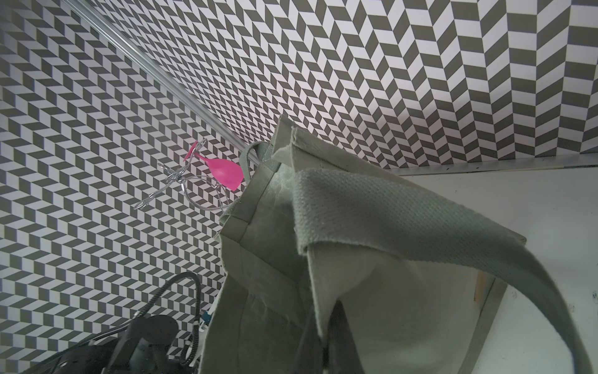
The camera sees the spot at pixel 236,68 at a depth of 20.0 inches.
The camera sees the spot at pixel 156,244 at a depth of 28.8 inches.
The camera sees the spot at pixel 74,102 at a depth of 22.6 inches.
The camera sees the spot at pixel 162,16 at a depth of 19.0 inches.
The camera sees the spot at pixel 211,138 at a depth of 32.8 inches.
